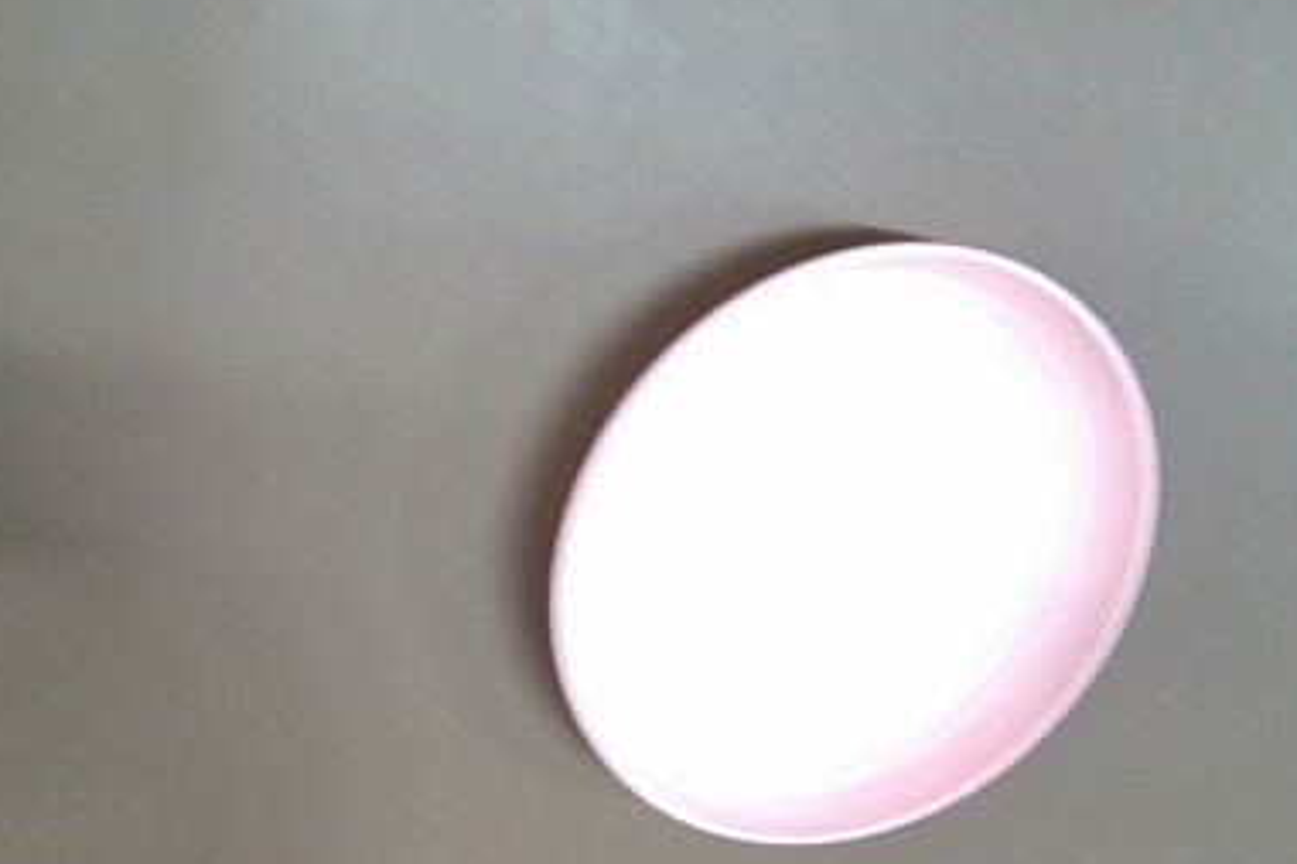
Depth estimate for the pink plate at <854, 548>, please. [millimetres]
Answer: 412
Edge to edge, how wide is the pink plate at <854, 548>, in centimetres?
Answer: 19.6
